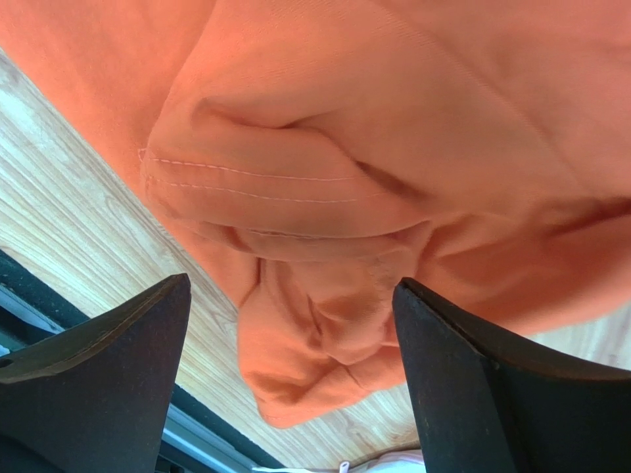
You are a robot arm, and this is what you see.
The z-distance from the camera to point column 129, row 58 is 12.0 centimetres.
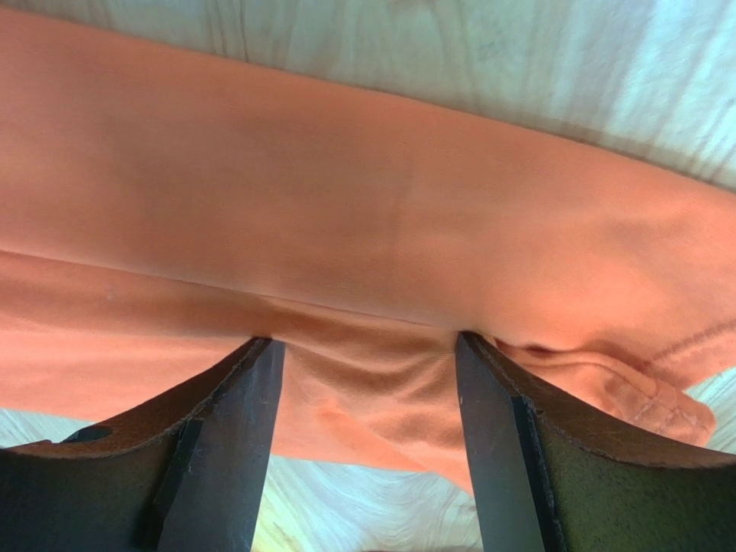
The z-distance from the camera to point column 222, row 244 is 12.4 centimetres.
